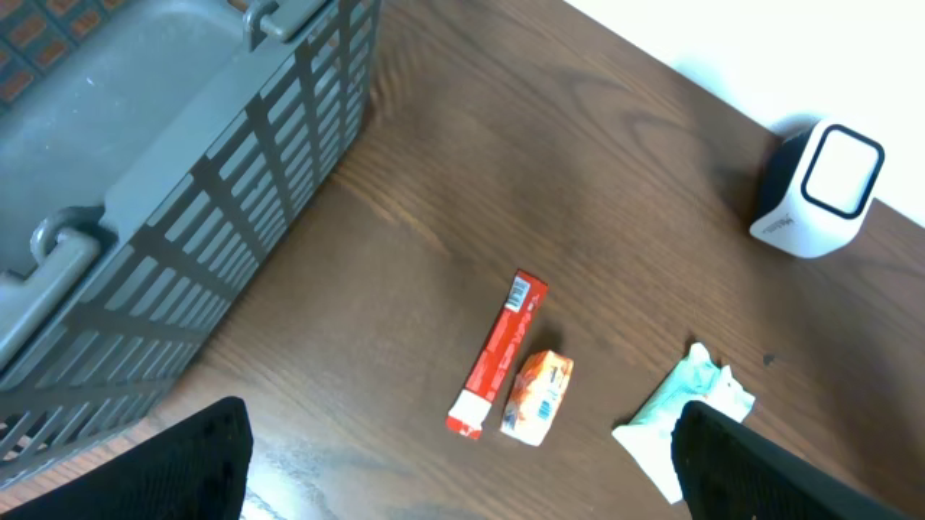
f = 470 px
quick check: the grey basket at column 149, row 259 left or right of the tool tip left
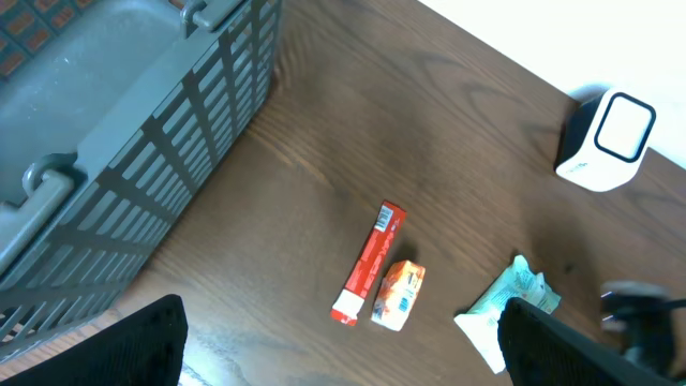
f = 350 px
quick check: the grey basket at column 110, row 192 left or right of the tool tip left
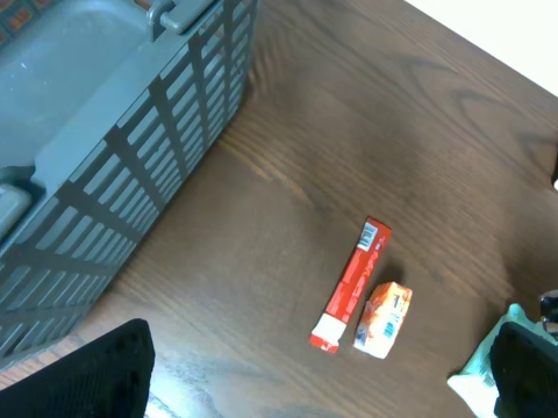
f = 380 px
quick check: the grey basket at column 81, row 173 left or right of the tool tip left
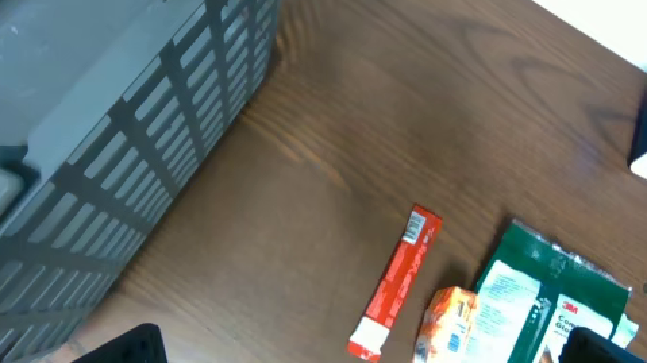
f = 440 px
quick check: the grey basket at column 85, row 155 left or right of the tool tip left
